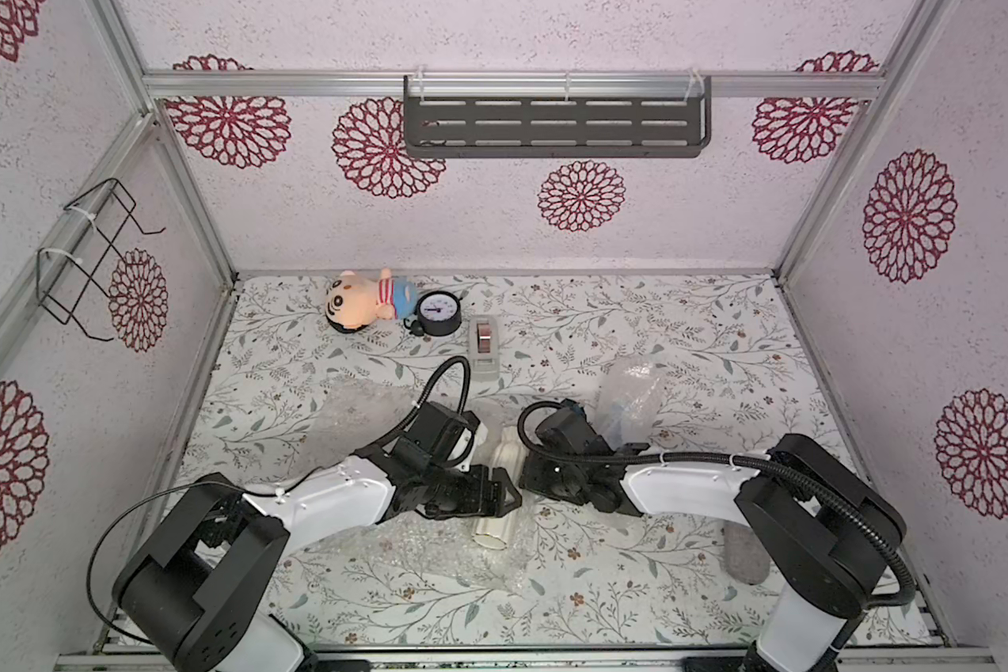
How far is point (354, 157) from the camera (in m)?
1.075
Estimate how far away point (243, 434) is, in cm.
100.3
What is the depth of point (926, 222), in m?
0.903
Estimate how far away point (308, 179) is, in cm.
110.2
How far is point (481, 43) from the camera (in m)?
0.916
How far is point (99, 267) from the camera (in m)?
0.801
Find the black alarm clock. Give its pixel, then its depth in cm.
(437, 313), 114.0 cm
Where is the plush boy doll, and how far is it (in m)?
(352, 303), 1.083 m
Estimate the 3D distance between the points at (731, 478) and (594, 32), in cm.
69.7
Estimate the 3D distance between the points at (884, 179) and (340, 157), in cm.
94.1
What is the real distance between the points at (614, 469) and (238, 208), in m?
0.875
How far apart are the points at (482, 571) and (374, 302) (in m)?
0.514
